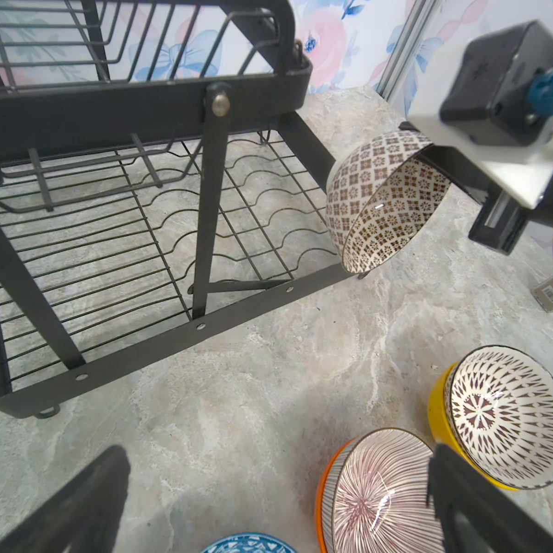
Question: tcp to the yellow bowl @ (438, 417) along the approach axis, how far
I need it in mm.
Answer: About 147 mm.

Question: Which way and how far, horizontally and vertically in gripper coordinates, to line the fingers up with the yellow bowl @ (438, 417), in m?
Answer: 0.16 m right / 0.15 m down.

